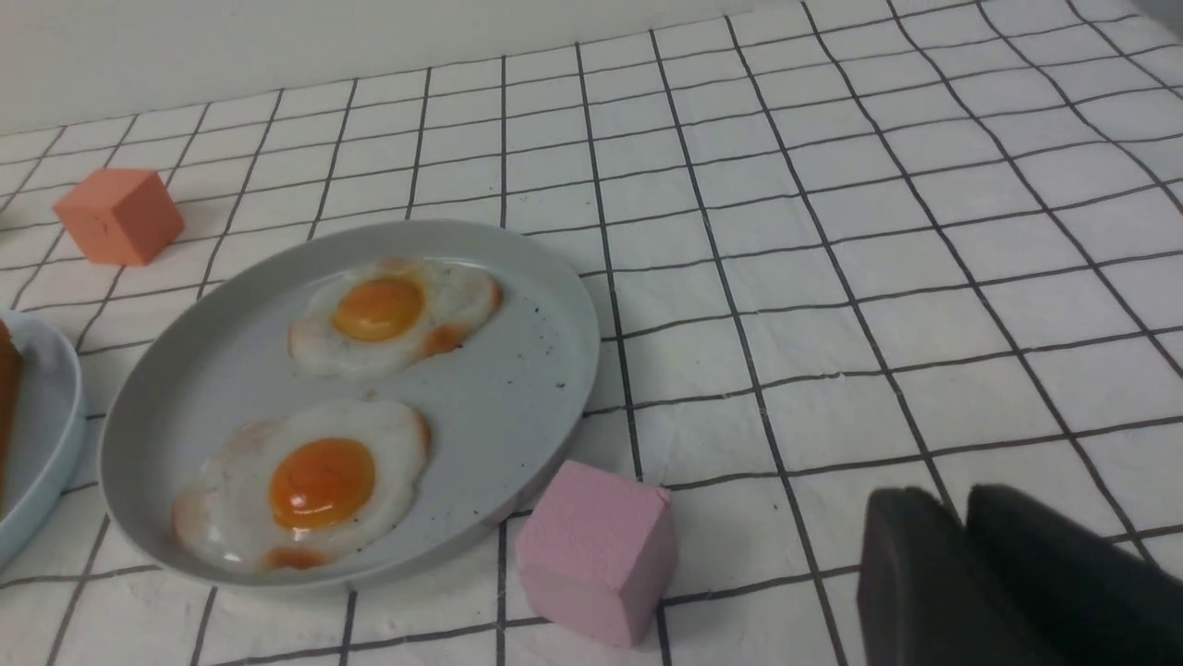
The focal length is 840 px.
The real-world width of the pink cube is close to 4.7 cm.
